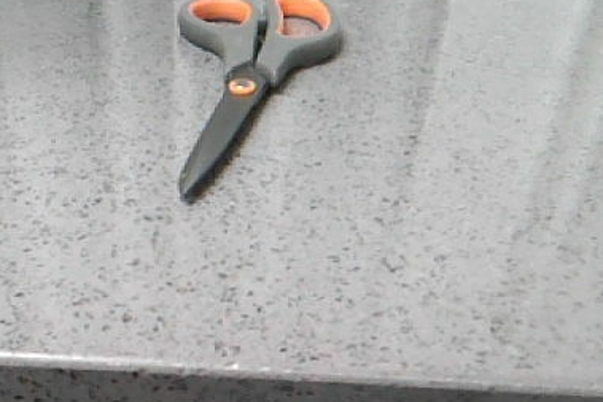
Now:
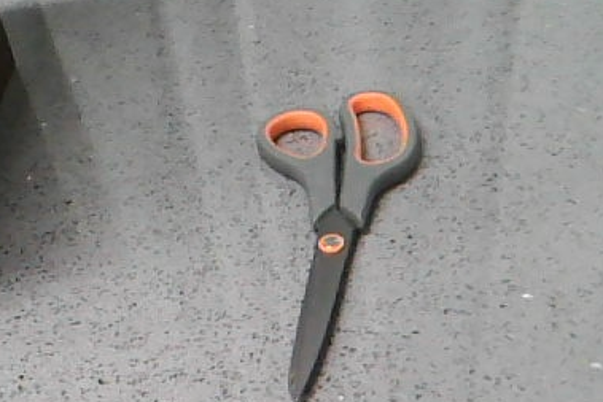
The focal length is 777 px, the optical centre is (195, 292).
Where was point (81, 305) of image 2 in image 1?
out of view
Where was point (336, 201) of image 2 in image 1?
[252, 60]
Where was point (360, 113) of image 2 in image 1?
[285, 11]
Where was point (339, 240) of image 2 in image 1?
[250, 84]
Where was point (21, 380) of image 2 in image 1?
out of view
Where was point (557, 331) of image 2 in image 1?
[459, 174]
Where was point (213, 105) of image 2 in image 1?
out of view
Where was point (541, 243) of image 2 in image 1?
[450, 116]
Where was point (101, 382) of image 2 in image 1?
out of view
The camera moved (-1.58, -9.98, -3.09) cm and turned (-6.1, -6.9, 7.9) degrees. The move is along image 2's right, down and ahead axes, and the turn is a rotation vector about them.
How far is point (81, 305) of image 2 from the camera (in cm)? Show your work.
In image 1: out of view, so can't triangulate
Depth by eye ≈ 34.3 cm
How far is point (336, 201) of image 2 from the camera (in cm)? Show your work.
In image 1: (252, 60)
Lens distortion: small
Without the rotation = (252, 60) rotated by (6.1, 6.9, -7.9) degrees = (311, -50)
Shift in y = -50 - 201 = -251 px
Pixels from centre = -50 - 292 = -342 px
Depth = (focal length · move down - pixels from centre · move ahead) / shift = (777 · (-9.98) - (-342) · (-3.09)) / (-251) = (-7754.46 - 1056.78) / (-251) = -8811.24 / (-251) = 35.1 cm
